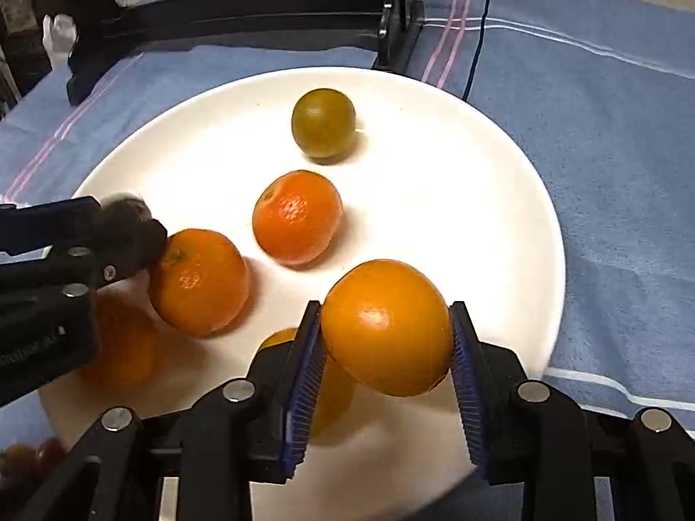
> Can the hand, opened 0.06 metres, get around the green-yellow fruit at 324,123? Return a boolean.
true
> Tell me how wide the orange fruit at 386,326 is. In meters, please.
The width of the orange fruit at 386,326 is 0.037 metres.
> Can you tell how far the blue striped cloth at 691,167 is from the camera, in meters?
The camera is separated from the blue striped cloth at 691,167 by 0.226 metres.
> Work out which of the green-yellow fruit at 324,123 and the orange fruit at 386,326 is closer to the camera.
Out of the green-yellow fruit at 324,123 and the orange fruit at 386,326, closest to the camera is the orange fruit.
